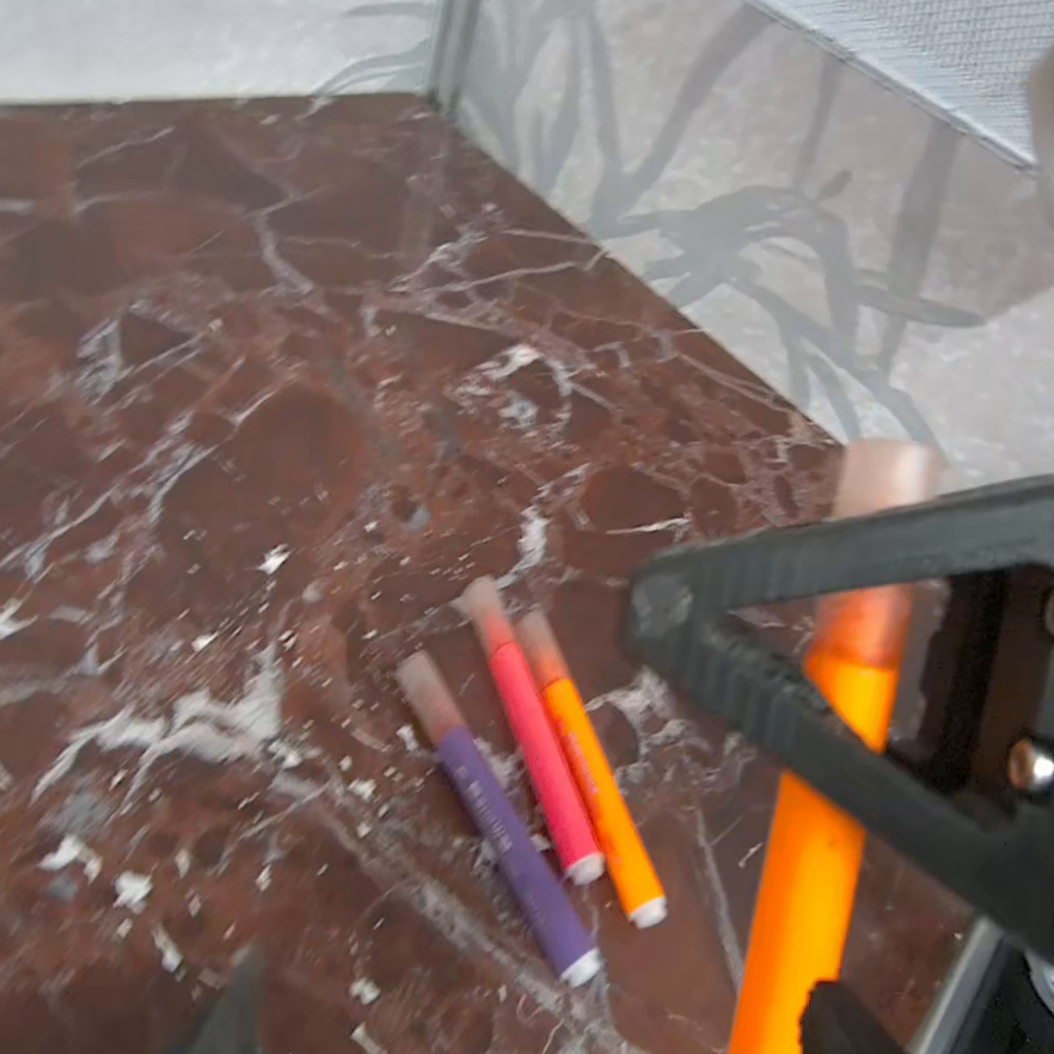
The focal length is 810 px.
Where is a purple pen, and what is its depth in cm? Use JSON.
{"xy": [562, 936], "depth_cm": 28.4}
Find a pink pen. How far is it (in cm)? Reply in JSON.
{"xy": [482, 601], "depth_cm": 37.1}
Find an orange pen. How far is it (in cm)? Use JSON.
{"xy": [586, 757], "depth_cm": 33.1}
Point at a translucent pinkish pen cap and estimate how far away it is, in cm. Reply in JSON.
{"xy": [418, 676], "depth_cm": 33.5}
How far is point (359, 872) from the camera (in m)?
0.288
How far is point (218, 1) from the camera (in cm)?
62.0
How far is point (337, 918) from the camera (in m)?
0.276
